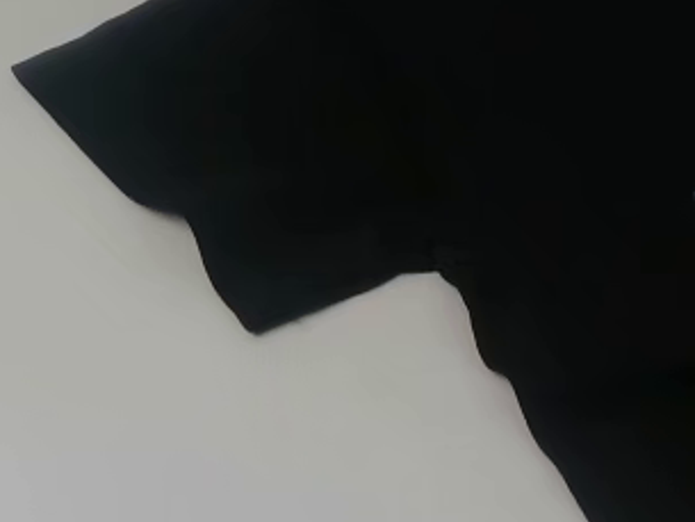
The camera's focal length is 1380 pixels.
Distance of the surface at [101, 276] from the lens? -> It's roughly 49.4 centimetres from the lens.
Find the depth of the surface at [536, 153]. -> Roughly 53.4 centimetres from the viewpoint.
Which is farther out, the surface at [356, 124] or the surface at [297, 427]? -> I think the surface at [356, 124].
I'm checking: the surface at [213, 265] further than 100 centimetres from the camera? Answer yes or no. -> No
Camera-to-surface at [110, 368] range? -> Estimated at 46.7 centimetres.
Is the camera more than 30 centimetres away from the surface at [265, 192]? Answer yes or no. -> Yes
